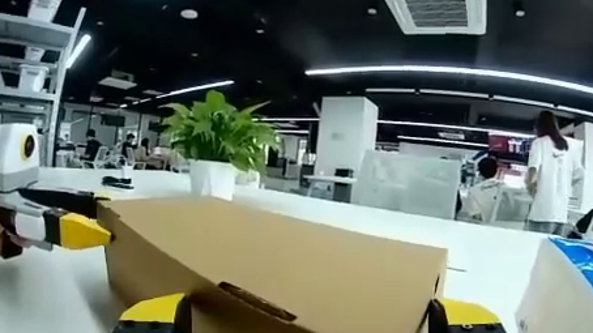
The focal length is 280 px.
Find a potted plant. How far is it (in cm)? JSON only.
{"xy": [216, 150], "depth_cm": 76.1}
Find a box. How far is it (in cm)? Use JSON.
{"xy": [278, 297], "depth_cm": 10.3}
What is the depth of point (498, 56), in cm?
272.9
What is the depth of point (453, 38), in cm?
269.0
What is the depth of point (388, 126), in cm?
561.2
